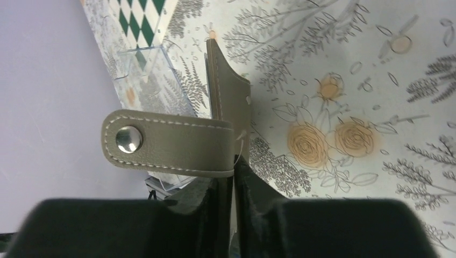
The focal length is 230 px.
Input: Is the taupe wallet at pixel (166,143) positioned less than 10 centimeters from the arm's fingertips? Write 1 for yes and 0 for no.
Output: 1
